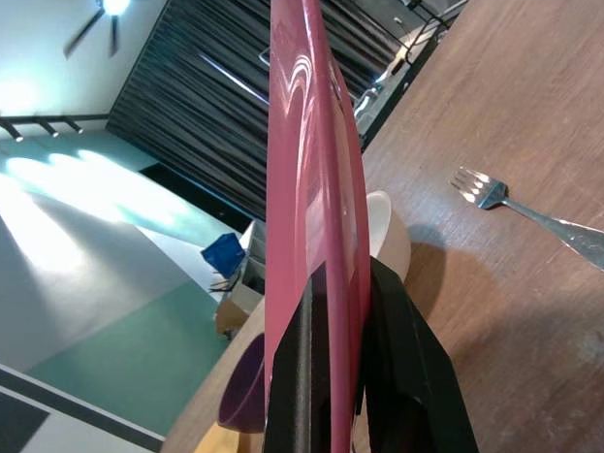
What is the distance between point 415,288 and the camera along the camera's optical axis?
0.29 meters

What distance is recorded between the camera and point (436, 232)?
1.007 feet

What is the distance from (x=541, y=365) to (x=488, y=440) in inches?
1.58

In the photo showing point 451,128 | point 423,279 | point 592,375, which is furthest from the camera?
point 451,128

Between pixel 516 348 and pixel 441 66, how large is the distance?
0.47 metres

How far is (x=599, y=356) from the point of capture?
151 mm

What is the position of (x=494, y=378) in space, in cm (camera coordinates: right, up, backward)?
(9.1, -7.2, -18.6)

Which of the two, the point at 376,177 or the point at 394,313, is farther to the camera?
the point at 376,177

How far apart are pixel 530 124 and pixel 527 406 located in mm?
196

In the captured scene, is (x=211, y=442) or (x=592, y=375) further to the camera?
(x=211, y=442)

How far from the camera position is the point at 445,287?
10.18 inches

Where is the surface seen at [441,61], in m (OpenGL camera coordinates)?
(0.200, 0.237, -0.557)

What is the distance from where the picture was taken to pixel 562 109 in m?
0.25

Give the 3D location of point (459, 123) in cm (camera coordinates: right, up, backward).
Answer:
(15.6, 10.2, -38.6)

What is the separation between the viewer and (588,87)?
0.24m

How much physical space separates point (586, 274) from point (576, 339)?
31mm

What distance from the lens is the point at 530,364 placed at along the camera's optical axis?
6.82 inches

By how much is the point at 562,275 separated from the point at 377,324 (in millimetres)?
153

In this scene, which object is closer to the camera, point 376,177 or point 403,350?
point 403,350

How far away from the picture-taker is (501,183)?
0.26 meters

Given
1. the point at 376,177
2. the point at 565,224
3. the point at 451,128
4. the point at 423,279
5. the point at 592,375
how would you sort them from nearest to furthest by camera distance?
the point at 592,375, the point at 565,224, the point at 423,279, the point at 451,128, the point at 376,177

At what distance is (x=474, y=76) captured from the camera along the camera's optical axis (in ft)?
1.38

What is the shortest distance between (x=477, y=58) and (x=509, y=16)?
5.3 centimetres
